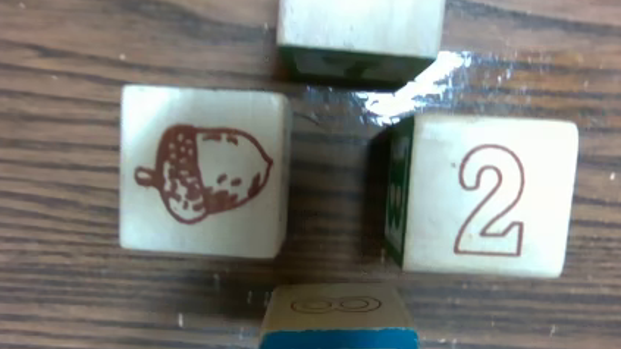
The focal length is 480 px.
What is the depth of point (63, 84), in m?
0.113
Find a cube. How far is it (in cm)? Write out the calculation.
Position in the image: (204, 135)
Endpoints: (121, 168), (287, 176)
Size in pixels = √((287 - 121)² + (176 - 168)²) = 166 px
Real size ≈ 3.0 cm
Distance from the camera = focal length · real size / size in pixels = 480 · 3.0 / 166 = 8.7 cm
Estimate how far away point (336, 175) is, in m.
0.116
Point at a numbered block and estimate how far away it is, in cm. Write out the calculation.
Position in the image: (482, 170)
Endpoints: (477, 272), (485, 117)
Size in pixels = √((485 - 477)² + (272 - 117)²) = 155 px
Real size ≈ 2.8 cm
Distance from the camera = focal length · real size / size in pixels = 480 · 2.8 / 155 = 8.7 cm
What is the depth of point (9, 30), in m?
0.111
